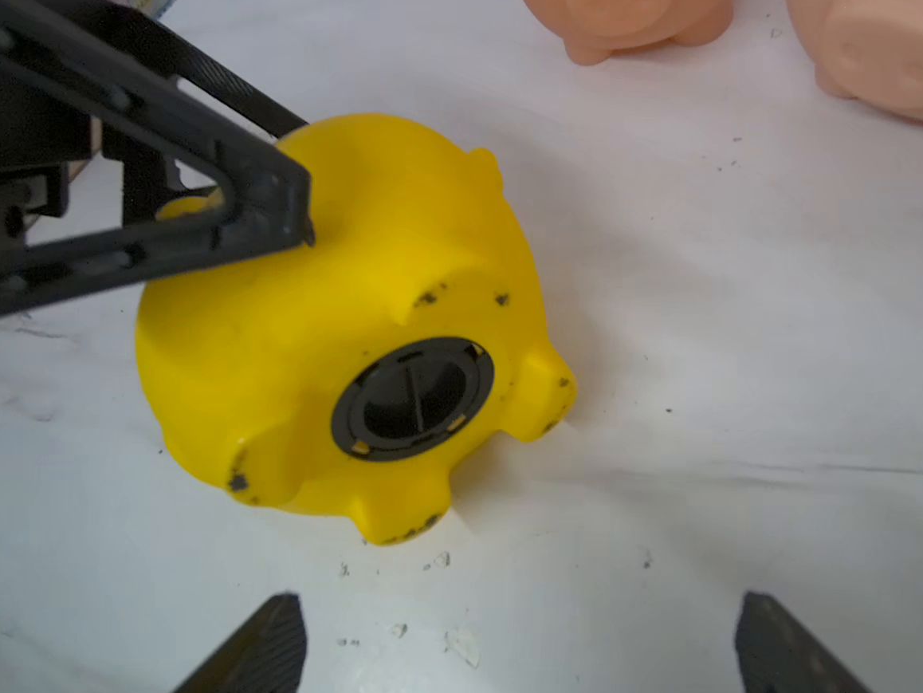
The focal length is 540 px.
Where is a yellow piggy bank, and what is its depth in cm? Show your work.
Pixel: (339, 360)
Opposite edges: (187, 470), (510, 209)
Apparent size = sqrt((510 - 187)^2 + (470 - 209)^2) = 415 px
True size: about 9.5 cm
Depth = focal length * true size / apparent size = 540 * 9.5 / 415 = 12.4 cm
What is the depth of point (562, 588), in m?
0.16
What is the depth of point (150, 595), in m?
0.21
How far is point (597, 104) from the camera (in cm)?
23.6
